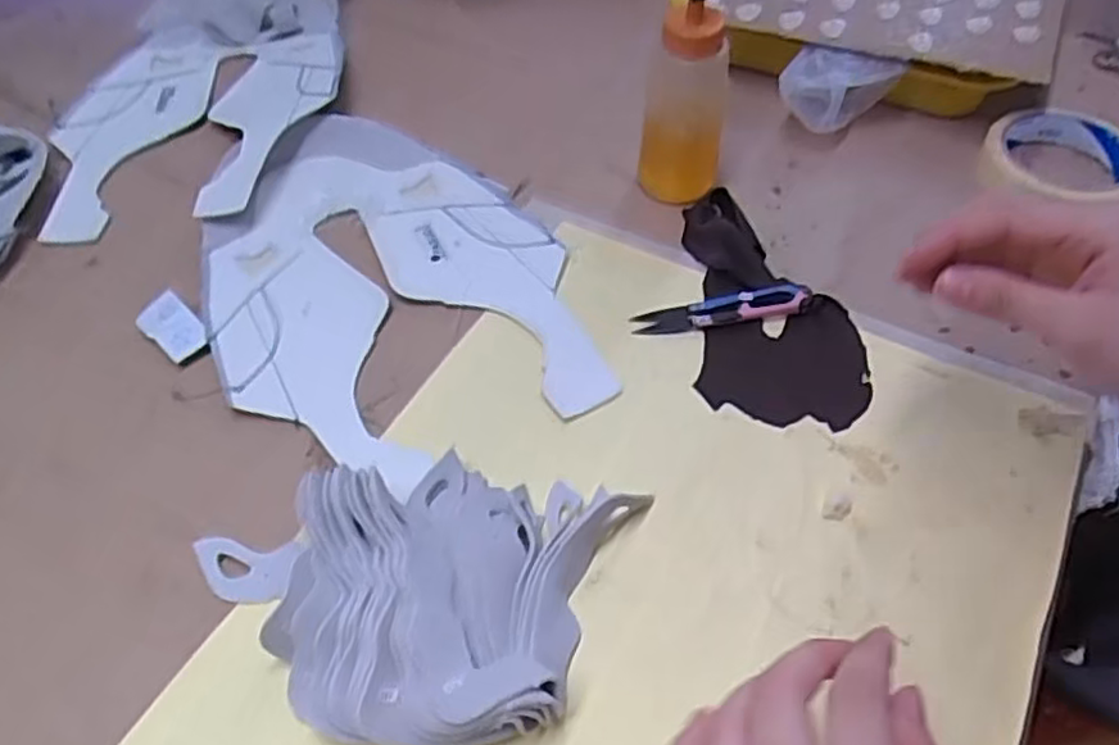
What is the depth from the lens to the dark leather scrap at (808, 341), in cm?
47.0
